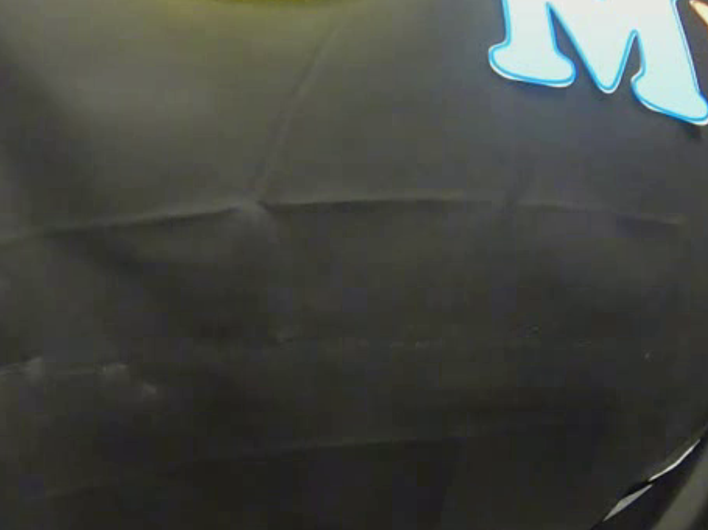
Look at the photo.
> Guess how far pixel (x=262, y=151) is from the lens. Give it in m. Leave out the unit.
0.515
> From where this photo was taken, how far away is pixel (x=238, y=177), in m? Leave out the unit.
0.515
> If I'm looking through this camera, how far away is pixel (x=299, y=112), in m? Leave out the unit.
0.515
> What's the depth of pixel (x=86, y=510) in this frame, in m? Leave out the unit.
0.531
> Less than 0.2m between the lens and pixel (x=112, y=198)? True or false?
false
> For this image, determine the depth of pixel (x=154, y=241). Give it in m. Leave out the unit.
0.500
